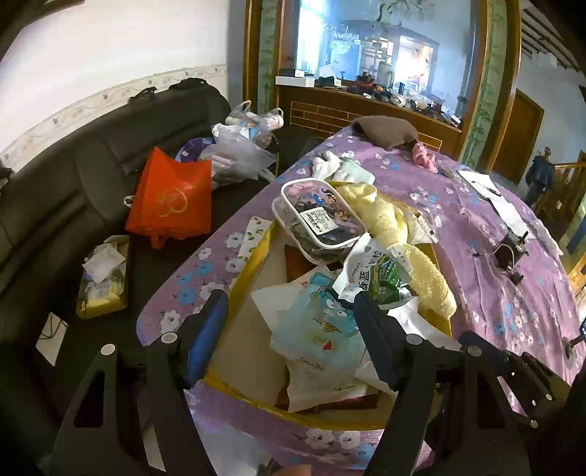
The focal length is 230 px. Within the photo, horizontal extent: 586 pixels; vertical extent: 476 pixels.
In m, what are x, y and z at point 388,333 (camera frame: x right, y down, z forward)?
(0.039, 0.037, 0.078)

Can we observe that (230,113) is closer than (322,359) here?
No

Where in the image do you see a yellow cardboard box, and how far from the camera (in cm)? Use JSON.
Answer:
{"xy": [256, 253], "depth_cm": 20.2}

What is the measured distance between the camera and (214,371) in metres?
0.153

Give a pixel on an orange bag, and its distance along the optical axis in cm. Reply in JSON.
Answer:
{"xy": [172, 198], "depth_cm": 63.0}

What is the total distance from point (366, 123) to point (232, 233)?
53.5 centimetres

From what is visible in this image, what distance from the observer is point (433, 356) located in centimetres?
6.0

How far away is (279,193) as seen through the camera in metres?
0.355

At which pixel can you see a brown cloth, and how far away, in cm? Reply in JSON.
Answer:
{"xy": [385, 130], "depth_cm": 57.3}

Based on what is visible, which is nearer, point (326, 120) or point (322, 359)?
point (322, 359)

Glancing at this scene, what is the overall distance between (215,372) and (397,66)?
64.05 inches

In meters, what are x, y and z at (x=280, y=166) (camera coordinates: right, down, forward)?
(-0.047, -0.377, 1.125)

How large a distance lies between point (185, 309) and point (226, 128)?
96.7 cm

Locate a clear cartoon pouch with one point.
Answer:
(319,220)

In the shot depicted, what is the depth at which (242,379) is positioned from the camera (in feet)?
0.496

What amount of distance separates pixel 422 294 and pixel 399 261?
0.036m

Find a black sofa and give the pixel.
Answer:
[73,183]

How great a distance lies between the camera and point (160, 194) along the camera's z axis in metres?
0.628

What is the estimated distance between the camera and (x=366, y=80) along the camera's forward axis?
3.416ft

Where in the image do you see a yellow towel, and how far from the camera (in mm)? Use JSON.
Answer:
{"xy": [421, 256], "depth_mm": 178}

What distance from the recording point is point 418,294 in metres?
0.169

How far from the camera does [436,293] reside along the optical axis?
160 millimetres
